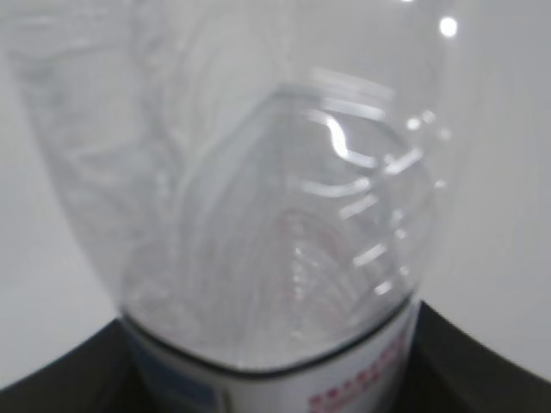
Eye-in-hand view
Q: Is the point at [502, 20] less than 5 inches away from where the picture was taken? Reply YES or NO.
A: NO
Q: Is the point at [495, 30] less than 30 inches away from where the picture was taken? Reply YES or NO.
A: YES
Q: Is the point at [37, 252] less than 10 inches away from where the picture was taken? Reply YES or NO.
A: NO
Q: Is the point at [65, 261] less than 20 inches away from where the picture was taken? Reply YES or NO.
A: YES
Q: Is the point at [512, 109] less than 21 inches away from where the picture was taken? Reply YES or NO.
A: YES
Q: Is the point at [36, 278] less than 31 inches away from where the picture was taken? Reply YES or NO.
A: YES
